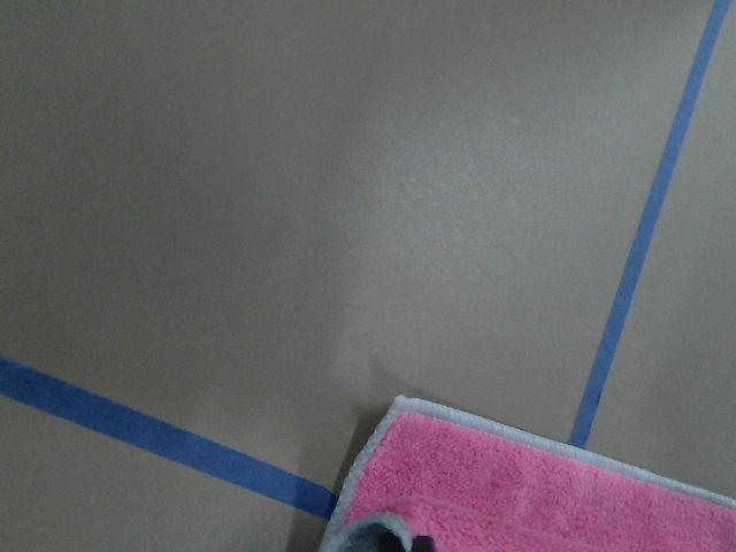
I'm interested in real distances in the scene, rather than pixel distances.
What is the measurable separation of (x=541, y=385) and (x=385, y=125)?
0.425 feet

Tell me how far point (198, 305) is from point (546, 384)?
0.151 m

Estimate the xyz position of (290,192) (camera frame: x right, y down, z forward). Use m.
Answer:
(-0.029, -0.032, 0.196)

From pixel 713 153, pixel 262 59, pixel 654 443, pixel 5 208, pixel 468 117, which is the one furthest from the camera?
pixel 713 153

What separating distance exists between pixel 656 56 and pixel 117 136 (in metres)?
0.257

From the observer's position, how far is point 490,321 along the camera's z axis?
0.741ft

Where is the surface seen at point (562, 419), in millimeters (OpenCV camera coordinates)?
(87, 63, 237)

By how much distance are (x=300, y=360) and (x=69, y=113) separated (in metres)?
0.112

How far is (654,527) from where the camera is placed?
25.1cm

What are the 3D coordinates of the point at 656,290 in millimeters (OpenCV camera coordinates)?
(142, 6, 263)

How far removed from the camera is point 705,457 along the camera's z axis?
0.269m

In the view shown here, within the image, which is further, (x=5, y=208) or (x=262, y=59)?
(x=262, y=59)

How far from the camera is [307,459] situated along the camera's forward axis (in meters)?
0.193

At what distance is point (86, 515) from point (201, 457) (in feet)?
0.122

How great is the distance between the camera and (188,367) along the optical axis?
180 mm

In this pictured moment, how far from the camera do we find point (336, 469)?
197 mm

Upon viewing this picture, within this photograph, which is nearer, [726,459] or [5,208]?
[5,208]

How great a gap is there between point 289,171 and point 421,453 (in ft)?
0.390

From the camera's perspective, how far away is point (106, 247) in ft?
0.566

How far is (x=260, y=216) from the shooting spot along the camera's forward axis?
7.55 inches

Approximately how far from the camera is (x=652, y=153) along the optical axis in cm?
26.7

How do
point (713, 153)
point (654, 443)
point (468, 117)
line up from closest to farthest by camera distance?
1. point (468, 117)
2. point (654, 443)
3. point (713, 153)
